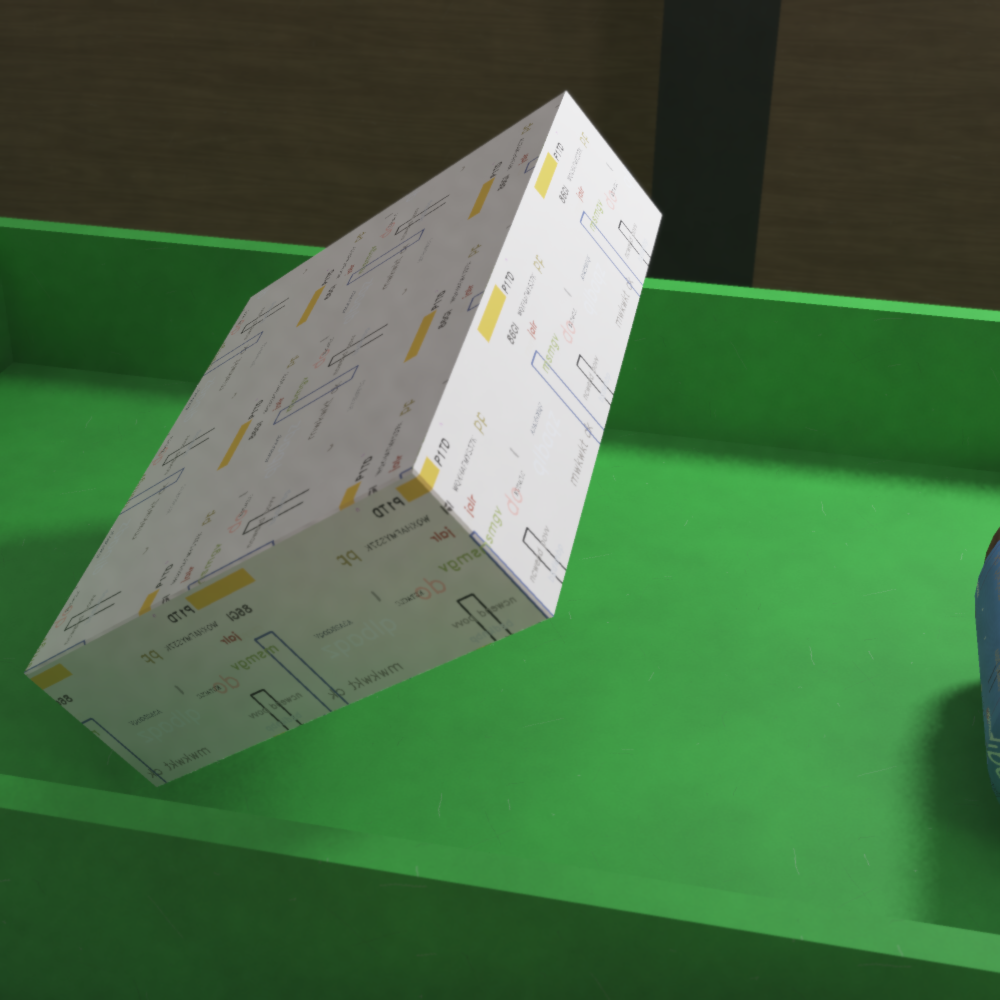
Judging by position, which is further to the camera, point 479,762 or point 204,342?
point 204,342

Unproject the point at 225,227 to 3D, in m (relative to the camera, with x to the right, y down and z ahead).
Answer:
(-0.516, -0.512, 2.980)

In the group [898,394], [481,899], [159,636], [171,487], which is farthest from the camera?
[898,394]

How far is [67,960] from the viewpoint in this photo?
420 millimetres

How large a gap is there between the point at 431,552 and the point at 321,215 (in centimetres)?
260.6

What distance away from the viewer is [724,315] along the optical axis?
70.7 centimetres

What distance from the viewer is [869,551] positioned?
65.3 centimetres

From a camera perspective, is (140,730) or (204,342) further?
(204,342)

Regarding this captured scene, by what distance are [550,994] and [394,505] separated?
0.127 meters

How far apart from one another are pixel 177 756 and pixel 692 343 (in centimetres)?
33.0

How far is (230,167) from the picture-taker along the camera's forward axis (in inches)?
114.99

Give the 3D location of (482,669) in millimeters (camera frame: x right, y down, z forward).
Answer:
(-6, 62, 576)

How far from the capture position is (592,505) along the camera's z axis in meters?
0.683

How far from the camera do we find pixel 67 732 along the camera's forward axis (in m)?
0.540

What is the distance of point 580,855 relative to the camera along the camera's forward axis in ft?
1.611

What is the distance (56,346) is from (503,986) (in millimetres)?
498

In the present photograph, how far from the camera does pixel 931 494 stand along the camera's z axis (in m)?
0.696
